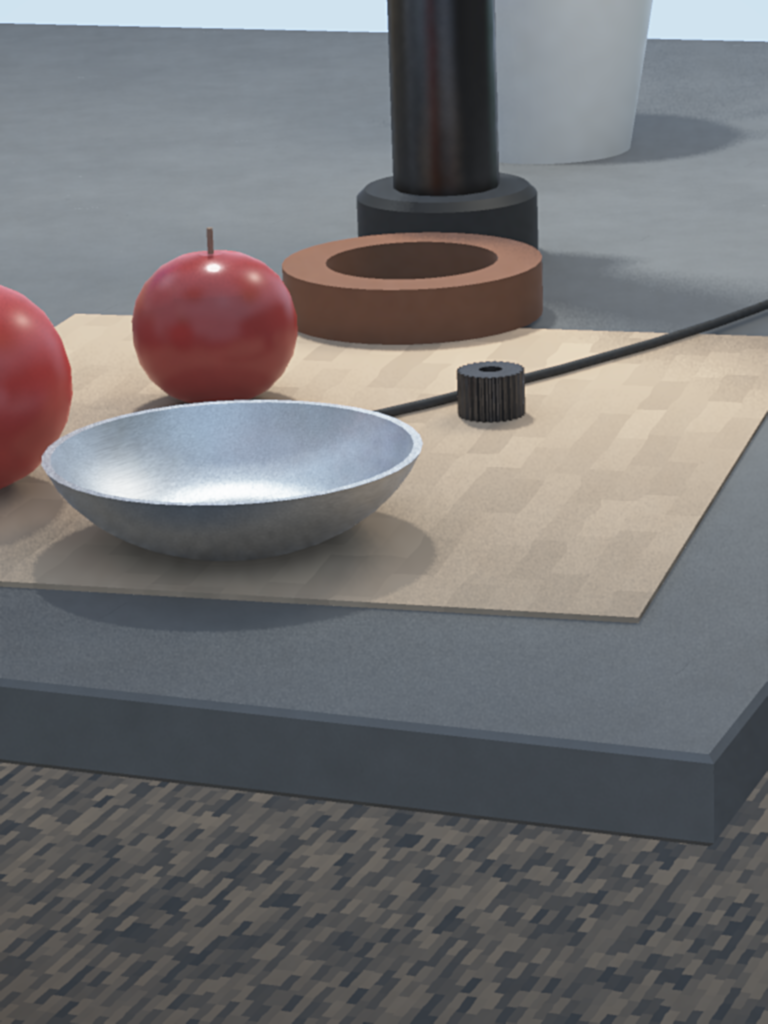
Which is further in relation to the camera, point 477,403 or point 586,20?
point 586,20

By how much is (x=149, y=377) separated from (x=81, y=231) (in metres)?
0.36

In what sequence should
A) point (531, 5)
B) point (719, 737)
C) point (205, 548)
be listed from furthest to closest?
point (531, 5) > point (205, 548) > point (719, 737)

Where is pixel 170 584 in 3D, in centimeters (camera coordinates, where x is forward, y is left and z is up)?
(106.2, 7.1, -2.4)

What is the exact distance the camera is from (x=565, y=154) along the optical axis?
1747 millimetres

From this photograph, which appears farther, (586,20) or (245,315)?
(586,20)

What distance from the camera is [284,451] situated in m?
1.16

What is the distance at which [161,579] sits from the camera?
1.07 meters

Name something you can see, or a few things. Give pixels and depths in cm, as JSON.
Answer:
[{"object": "gear", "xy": [491, 391], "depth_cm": 123.6}, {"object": "bowl", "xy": [233, 470], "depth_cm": 115.3}]

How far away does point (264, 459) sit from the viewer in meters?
1.16

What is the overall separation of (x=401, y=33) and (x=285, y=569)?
47.8 cm

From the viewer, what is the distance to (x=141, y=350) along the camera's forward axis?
1261 mm

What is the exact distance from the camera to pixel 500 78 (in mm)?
1734

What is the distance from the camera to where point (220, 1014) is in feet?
7.72

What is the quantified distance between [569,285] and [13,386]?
1.319 feet

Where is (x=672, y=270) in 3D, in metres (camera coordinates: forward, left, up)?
(1.490, -0.134, 0.112)

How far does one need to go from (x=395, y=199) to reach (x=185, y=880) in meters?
1.20

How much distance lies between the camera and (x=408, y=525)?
1.12m
